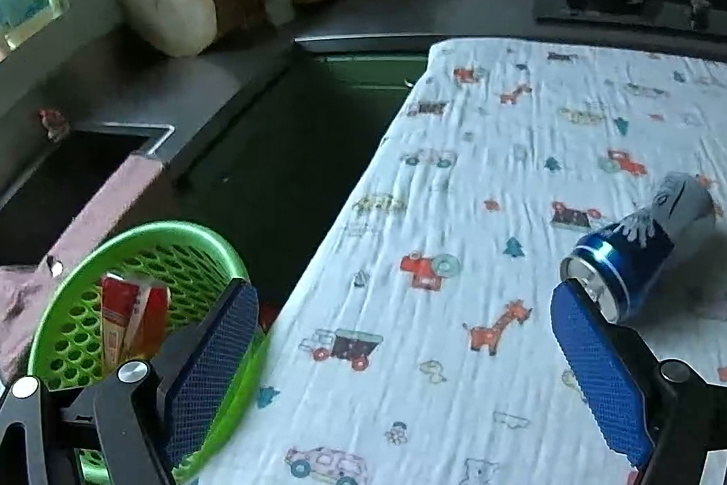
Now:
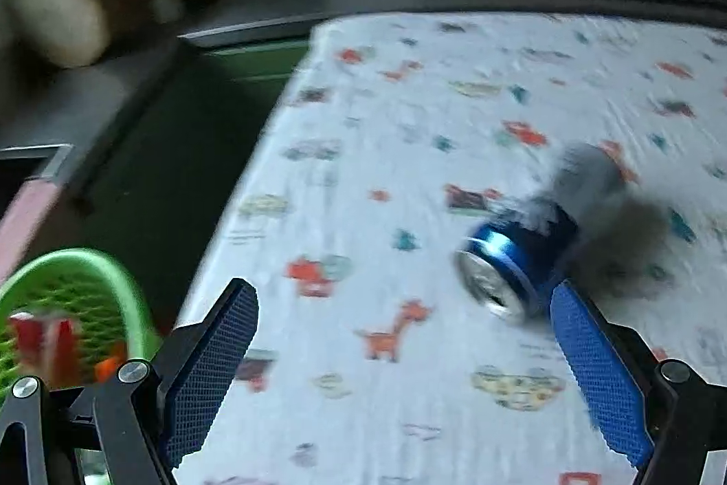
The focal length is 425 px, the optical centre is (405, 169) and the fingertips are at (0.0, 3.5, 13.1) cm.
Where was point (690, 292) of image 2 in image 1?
out of view
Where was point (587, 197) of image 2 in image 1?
[680, 220]
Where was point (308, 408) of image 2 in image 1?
[406, 390]
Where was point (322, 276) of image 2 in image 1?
[434, 271]
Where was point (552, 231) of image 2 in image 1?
[648, 245]
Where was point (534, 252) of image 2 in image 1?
[632, 262]
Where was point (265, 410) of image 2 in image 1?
[363, 388]
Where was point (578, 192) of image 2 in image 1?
[673, 214]
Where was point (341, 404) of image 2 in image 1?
[439, 389]
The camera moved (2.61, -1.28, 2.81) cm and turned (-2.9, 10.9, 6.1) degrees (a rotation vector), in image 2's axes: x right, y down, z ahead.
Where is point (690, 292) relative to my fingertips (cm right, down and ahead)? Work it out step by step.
Match in image 1: out of view, so can't triangulate
Depth by eye ~ 23.1 cm
Right of the camera ~ 19.2 cm
Down from the camera ~ 8.3 cm
Offset = (right, down, depth) - fingertips = (19.2, 8.3, 23.1) - (0.0, 3.5, 13.1) = (19.2, 4.8, 10.0) cm
Would closing now pinch that exact spot? no
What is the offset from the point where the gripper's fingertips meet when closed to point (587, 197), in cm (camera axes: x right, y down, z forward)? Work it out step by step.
Match in image 1: (680, 220)
Lens distortion: large, but it mostly cancels out here
Corrected for the turn = (680, 220) rotated by (2.9, -10.9, -6.1) degrees = (579, 172)
Shift in y = 172 - 197 = -25 px
Pixels from centre = 172 - 169 = 3 px
Depth = (focal length * move down - pixels from centre * move ahead) / shift = (425 * (-1.28) - 3 * 2.81) / (-25) = (-544 - 8.43) / (-25) = -552.43 / (-25) = 22.1 cm
Right of the camera ~ 10.1 cm
Down from the camera ~ 1.5 cm
Offset = (right, down, depth) - fingertips = (10.1, 1.5, 22.1) - (0.0, 3.5, 13.1) = (10.1, -2.0, 9.0) cm
Would closing now pinch that exact spot? no
